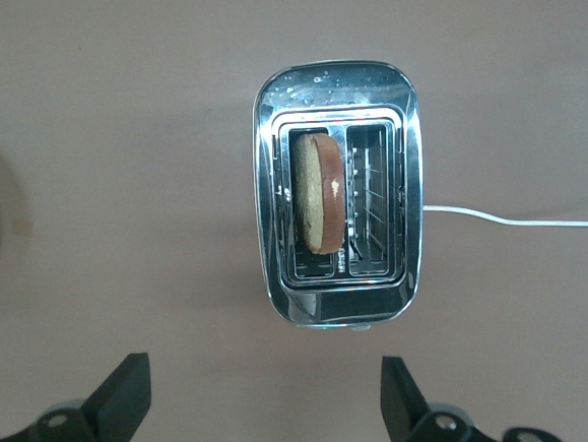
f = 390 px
Depth comparison between the toaster at (337, 88) and pixel (127, 229): which is farther? Answer in JSON.
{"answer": "pixel (127, 229)"}

Does the bread at (320, 191) sit beyond the 100mm mark from the camera? Answer in JSON.
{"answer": true}

Need the farther of pixel (313, 137) and pixel (10, 88) from the camera. Answer in JSON.
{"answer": "pixel (10, 88)"}

please estimate depth for pixel (354, 84)
[millimeters] Answer in JSON.
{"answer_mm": 346}

How far apart are the toaster at (337, 88) and the bread at (320, 191) in real space, point to point? [millimeters] Answer in JSON.
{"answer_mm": 98}

For this image, determine the depth of pixel (443, 426). [millimeters] Answer in JSON.
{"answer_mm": 102}

